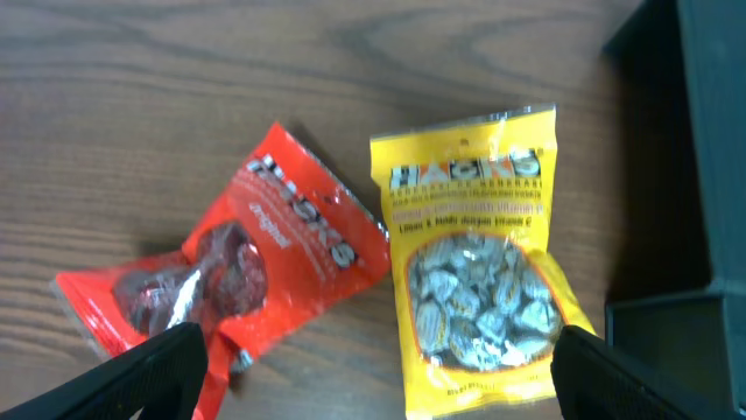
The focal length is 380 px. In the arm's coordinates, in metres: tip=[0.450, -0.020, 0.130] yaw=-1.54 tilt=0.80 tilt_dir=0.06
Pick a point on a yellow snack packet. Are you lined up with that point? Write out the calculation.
Yellow snack packet: at (462, 173)
Going straight down, the gripper lands at: (378, 346)
Offset right in the picture ≈ 0.049 m
Offset up in the picture ≈ 0.098 m
Picture right, in the arm's axes = (cos(yaw), sin(yaw)) = (cos(-1.54), sin(-1.54)) = (0.031, -1.000)
Picture up, in the arm's axes = (-sin(yaw), cos(yaw)) = (1.000, 0.031)
Move = offset right × picture right + offset up × picture up = 0.049 × (0.031, -1.000) + 0.098 × (1.000, 0.031) = (0.100, -0.046) m
Target = tip + move = (0.450, -0.020) + (0.100, -0.046) = (0.550, -0.066) m
Length of the move = √(0.100² + (-0.046)²) = 0.110 m
Lined up (within 0.02 m)? 0.110 ≥ 0.02, so no
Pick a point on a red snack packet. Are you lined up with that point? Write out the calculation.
Red snack packet: at (283, 251)
Going straight down, the gripper lands at: (378, 346)
Offset right in the picture ≈ -0.052 m
Offset up in the picture ≈ 0.048 m
Picture right, in the arm's axes = (cos(yaw), sin(yaw)) = (cos(-1.54), sin(-1.54)) = (0.031, -1.000)
Picture up, in the arm's axes = (-sin(yaw), cos(yaw)) = (1.000, 0.031)
Move = offset right × picture right + offset up × picture up = -0.052 × (0.031, -1.000) + 0.048 × (1.000, 0.031) = (0.046, 0.053) m
Target = tip + move = (0.450, -0.020) + (0.046, 0.053) = (0.496, 0.033) m
Length of the move = √(0.046² + 0.053²) = 0.070 m
Lined up (within 0.02 m)? 0.070 ≥ 0.02, so no
